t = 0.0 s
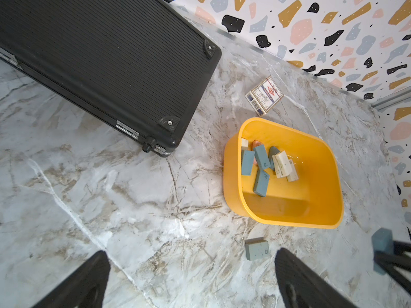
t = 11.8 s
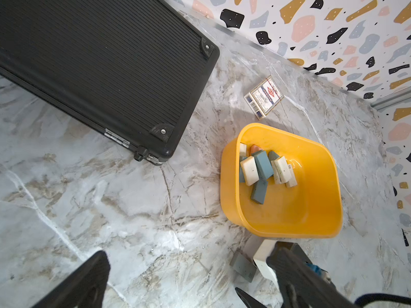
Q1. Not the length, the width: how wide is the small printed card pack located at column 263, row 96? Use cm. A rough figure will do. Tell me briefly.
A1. Roughly 6 cm.

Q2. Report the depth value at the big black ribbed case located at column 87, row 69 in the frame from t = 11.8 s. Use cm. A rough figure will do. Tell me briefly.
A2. Around 20 cm.

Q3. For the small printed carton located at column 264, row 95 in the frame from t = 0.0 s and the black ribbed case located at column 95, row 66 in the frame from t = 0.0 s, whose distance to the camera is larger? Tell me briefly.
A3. The small printed carton lies farther out.

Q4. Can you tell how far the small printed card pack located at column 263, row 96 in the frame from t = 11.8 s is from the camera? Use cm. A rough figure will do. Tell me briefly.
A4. I'd say 37 cm.

